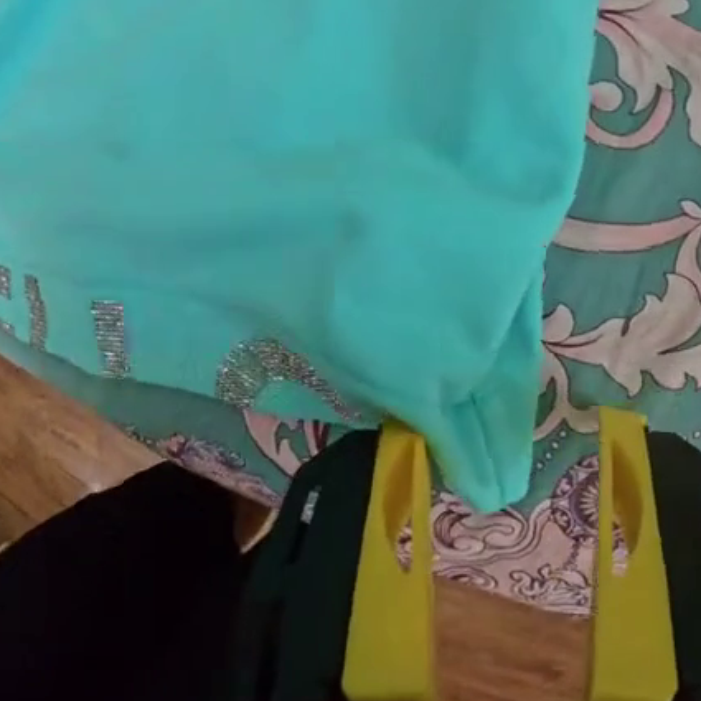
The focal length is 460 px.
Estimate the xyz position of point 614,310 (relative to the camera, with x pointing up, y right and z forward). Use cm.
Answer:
(2.2, 12.2, 19.4)

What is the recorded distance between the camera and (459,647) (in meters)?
1.215

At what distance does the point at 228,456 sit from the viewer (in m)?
0.277

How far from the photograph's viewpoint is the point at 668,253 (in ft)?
0.594

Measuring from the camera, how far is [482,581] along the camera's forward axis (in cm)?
24.6

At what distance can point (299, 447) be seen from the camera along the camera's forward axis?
10.05 inches

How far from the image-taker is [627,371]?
0.632 feet

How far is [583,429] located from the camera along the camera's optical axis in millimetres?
204

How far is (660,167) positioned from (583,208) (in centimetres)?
4.4

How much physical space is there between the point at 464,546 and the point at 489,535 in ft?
0.059

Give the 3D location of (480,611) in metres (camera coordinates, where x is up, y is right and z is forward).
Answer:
(-0.754, 0.347, 1.166)

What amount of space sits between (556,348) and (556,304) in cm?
2.2

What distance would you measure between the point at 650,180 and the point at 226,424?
261mm

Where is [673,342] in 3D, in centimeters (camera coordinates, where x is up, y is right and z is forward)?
(0.8, 15.1, 18.3)

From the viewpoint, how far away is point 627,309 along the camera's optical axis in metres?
0.191

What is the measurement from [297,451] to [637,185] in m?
0.222

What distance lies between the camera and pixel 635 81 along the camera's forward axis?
17.8 centimetres

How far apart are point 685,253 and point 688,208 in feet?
0.073
